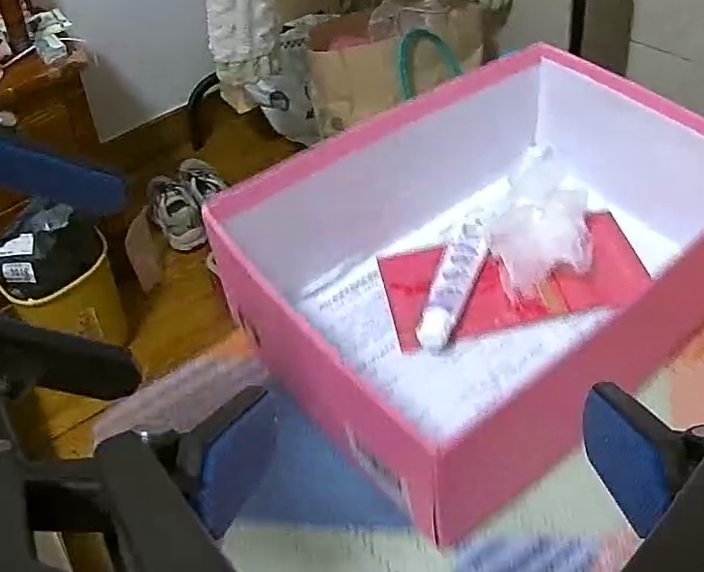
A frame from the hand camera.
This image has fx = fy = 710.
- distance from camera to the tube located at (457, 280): 0.470 meters
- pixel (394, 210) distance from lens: 0.504 meters
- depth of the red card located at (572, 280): 0.472 meters
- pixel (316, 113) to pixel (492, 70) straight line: 0.878 meters
